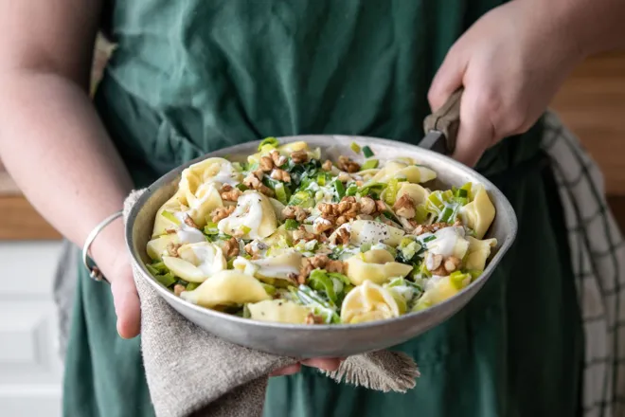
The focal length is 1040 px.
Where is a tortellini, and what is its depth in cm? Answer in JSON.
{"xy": [226, 290], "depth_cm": 72.5}
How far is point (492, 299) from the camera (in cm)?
101.0
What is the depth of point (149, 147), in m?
1.017
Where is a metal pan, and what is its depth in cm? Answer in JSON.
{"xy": [328, 333], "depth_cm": 69.0}
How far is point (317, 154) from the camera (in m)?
0.886
